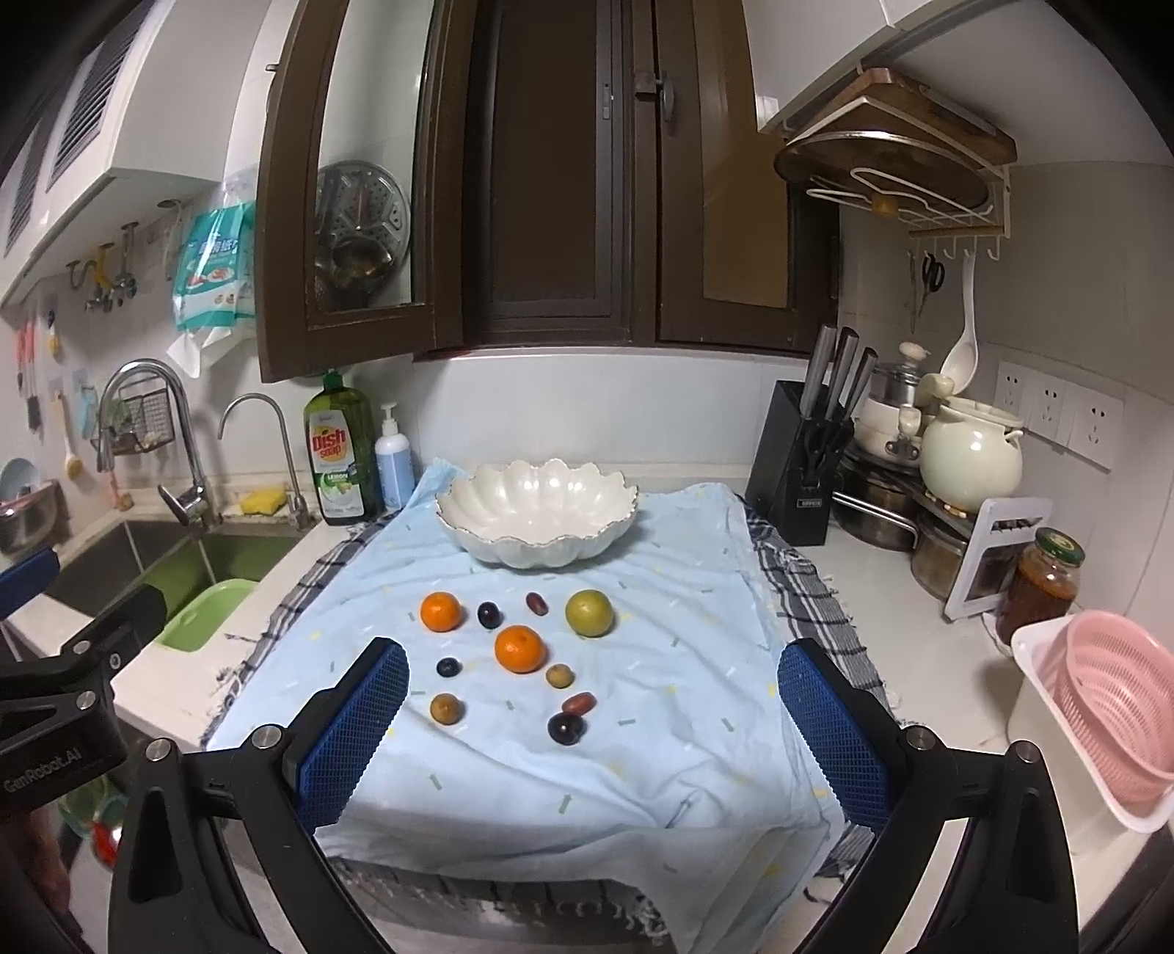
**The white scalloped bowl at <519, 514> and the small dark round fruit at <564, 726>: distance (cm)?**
41.7 cm

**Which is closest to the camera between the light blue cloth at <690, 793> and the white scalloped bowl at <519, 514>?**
the light blue cloth

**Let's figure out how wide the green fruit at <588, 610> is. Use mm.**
46 mm

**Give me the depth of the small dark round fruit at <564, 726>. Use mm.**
329 mm

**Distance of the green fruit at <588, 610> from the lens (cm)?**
44.3 cm

